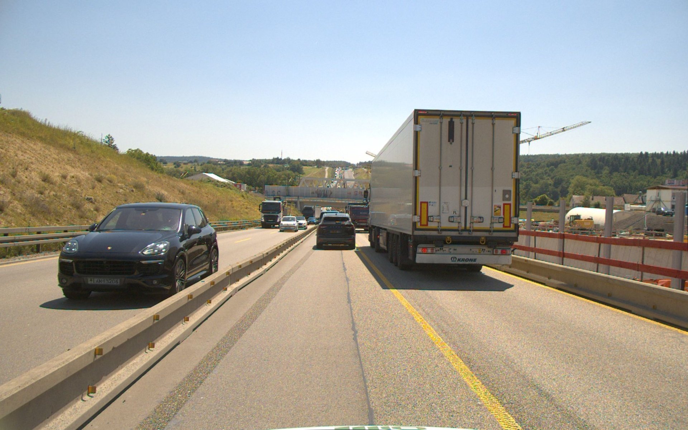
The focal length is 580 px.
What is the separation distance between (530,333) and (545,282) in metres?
6.87

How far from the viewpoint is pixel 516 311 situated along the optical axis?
954 cm

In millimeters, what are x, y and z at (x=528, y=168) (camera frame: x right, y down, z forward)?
(4213, -971, 13627)

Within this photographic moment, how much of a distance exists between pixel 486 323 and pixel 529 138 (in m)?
6.49

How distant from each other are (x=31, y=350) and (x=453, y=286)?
341 inches

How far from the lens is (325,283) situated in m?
13.0

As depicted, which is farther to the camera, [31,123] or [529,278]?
[31,123]

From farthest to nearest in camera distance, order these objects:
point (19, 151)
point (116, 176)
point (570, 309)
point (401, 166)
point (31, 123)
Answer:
point (116, 176) → point (31, 123) → point (19, 151) → point (401, 166) → point (570, 309)

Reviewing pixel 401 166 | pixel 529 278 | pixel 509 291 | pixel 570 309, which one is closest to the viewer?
pixel 570 309

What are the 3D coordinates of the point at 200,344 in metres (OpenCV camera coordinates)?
(-1.75, 1.49, 6.81)

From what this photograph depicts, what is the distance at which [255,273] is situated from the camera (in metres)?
13.6

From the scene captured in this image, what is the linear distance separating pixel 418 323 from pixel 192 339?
125 inches

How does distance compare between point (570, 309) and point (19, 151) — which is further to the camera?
point (19, 151)

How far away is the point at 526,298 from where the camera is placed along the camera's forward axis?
36.4 ft

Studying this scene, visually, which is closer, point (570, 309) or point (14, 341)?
point (14, 341)

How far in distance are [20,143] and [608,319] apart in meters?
41.4

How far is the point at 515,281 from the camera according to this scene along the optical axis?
45.7 feet

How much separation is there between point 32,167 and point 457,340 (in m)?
36.1

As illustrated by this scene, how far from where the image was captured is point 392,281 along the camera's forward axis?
13.5m

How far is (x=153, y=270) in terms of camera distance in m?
10.1

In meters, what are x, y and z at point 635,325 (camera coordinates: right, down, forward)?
(4.20, 1.60, 8.50)

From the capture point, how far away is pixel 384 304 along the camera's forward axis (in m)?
9.89

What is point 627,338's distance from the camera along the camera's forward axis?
24.5 ft
